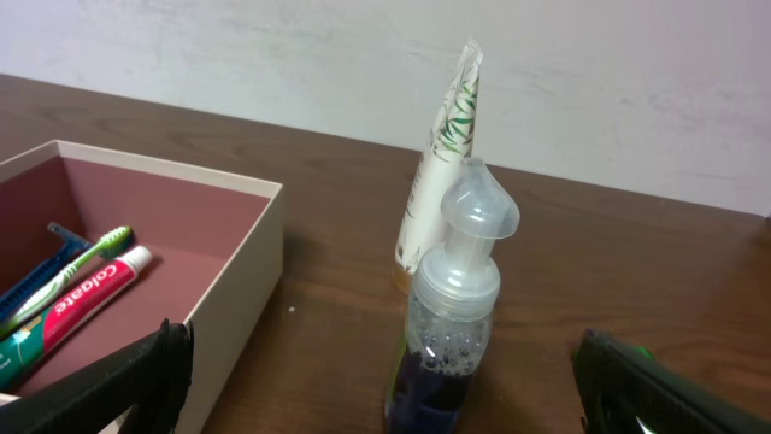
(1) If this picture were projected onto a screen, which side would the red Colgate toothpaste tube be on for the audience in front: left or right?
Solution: Left
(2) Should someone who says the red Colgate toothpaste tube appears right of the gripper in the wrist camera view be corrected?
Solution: Yes
